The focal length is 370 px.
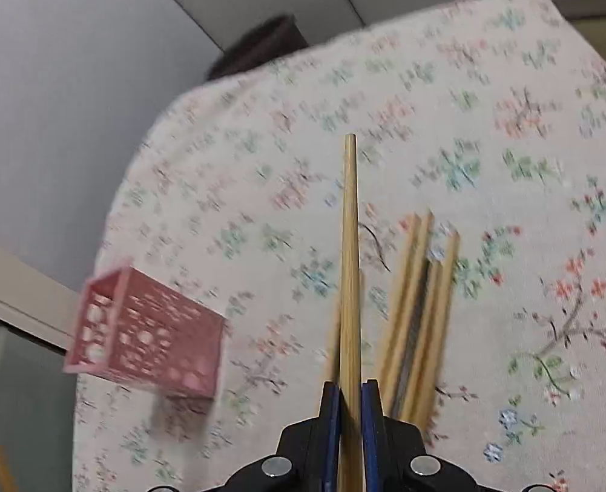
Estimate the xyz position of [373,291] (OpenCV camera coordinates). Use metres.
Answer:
(0.044, 0.029, 0.233)

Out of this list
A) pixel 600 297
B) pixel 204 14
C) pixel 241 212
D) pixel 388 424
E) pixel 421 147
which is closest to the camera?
pixel 388 424

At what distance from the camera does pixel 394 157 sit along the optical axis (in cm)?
28.3

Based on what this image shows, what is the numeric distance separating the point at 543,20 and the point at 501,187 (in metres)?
0.24

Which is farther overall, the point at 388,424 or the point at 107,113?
the point at 107,113

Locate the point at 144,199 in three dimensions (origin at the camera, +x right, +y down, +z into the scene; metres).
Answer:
(-0.225, -0.071, 0.494)

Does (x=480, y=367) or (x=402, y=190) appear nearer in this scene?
(x=480, y=367)

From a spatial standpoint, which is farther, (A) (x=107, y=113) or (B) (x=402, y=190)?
(A) (x=107, y=113)

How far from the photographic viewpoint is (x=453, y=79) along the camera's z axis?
0.29 meters

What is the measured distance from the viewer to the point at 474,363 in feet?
0.56

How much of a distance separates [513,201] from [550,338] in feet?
0.30

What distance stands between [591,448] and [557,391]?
0.113 ft

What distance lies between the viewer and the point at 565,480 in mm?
112

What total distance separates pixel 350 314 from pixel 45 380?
18.58 inches

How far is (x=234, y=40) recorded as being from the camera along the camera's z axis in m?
0.97

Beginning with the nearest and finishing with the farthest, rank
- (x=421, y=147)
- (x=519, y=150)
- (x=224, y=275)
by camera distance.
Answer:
(x=519, y=150) → (x=421, y=147) → (x=224, y=275)

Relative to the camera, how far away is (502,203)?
21.0 centimetres

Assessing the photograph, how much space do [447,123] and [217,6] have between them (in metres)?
0.91

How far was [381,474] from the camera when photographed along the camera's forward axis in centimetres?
7.0

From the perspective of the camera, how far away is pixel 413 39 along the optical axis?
0.36 m

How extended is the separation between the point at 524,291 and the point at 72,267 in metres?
0.66

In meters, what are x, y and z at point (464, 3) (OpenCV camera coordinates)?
(0.181, -0.309, 0.357)

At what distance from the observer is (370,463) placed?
7.5cm
